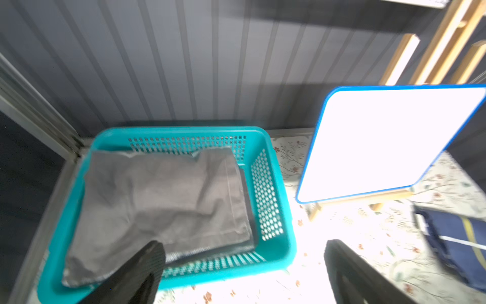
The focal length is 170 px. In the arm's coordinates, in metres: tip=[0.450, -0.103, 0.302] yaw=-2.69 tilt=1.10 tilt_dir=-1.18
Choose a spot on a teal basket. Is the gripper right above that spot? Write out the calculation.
Teal basket: at (272, 255)
Spot straight below the gripper: (228, 269)
Offset right in the image: about 0.074 m
Offset up in the image: about 0.019 m
Image right, in the arm's axes = (cos(yaw), sin(yaw)) = (cos(-2.69), sin(-2.69)) = (-0.900, -0.436)
Image up, in the arm's axes = (-sin(yaw), cos(yaw)) = (0.436, -0.900)
Move = offset right * image right + offset up * image up = 0.074 * (-0.900, -0.436) + 0.019 * (0.436, -0.900) = (-0.058, -0.049) m
New position = tip + move = (0.450, -0.103) + (-0.058, -0.049) = (0.392, -0.152) m
Distance to move = sqrt((-0.058)^2 + (-0.049)^2) = 0.076 m
Lined up (within 0.02 m)? 0.076 >= 0.02, so no
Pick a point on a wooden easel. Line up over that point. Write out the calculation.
Wooden easel: at (438, 64)
Spot straight below the gripper: (228, 269)
Offset right in the image: about 0.275 m
Offset up in the image: about 0.212 m
Image right, in the arm's axes = (cos(yaw), sin(yaw)) = (cos(-2.69), sin(-2.69)) = (-0.900, -0.436)
Image up, in the arm's axes = (-sin(yaw), cos(yaw)) = (0.436, -0.900)
Move = offset right * image right + offset up * image up = 0.275 * (-0.900, -0.436) + 0.212 * (0.436, -0.900) = (-0.155, -0.311) m
New position = tip + move = (0.450, -0.103) + (-0.155, -0.311) = (0.295, -0.414) m
Distance to move = sqrt((-0.155)^2 + (-0.311)^2) = 0.347 m
Lined up before the move (within 0.02 m)? 0.347 >= 0.02, so no
